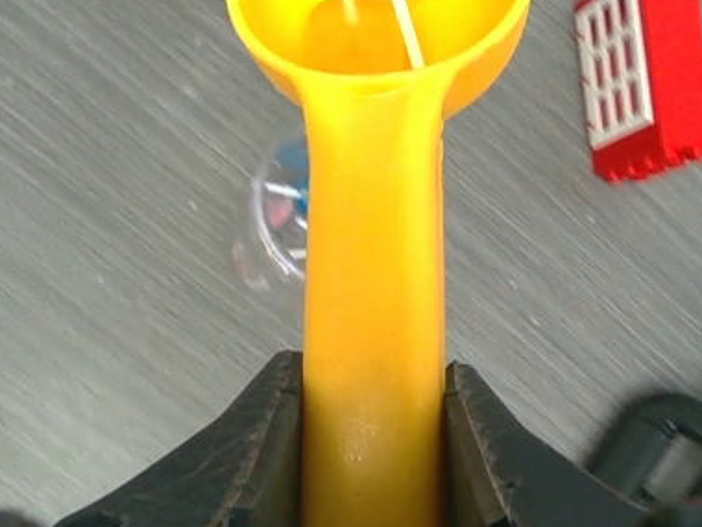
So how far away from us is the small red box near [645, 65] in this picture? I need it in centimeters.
37.1
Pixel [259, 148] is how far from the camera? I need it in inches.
15.2
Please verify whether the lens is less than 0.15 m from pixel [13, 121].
Nope
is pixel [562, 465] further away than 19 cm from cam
Nope
